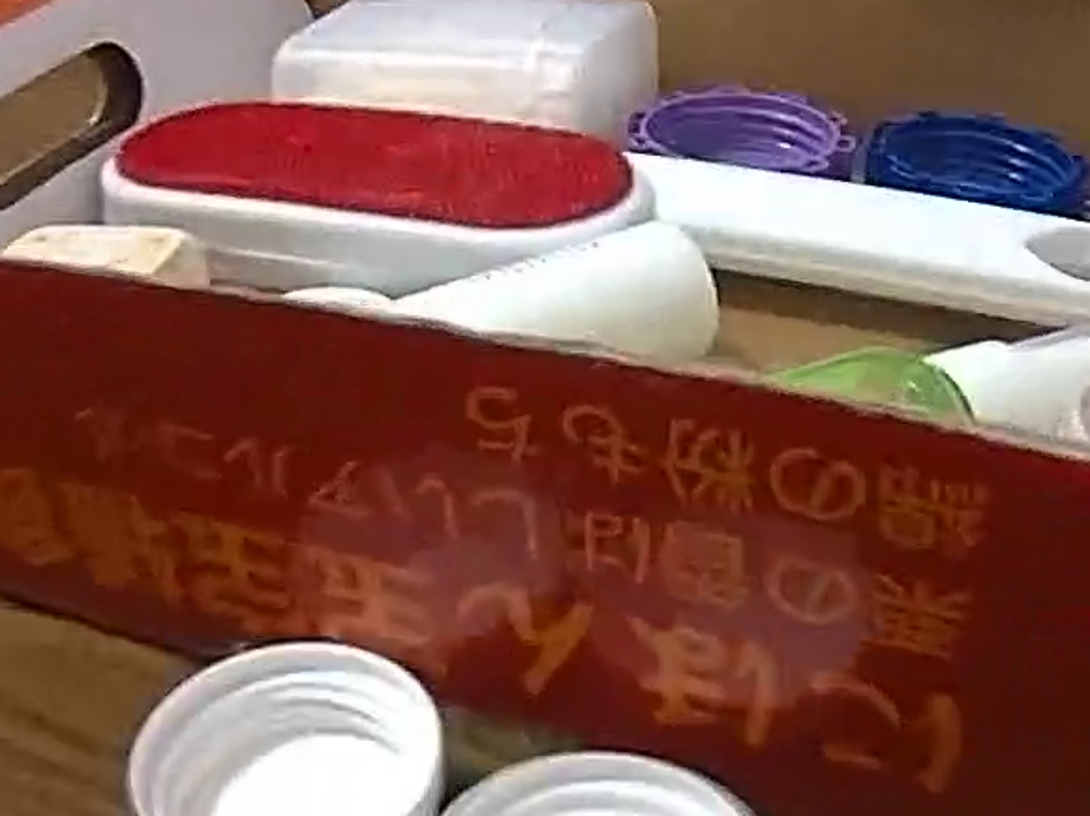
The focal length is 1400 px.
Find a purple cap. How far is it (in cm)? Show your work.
Position in the image: (736, 126)
Opposite edges: (639, 114), (855, 141)
Apparent size = sqrt((855 - 639)^2 + (141 - 114)^2) = 218 px
Physical size ≈ 5.2 cm
Distance from the camera = focal length * physical size / apparent size = 1400 * 5.2 / 218 = 33.4 cm
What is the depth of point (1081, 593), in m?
0.14
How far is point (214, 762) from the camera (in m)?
0.18
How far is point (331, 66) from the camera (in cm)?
32.1
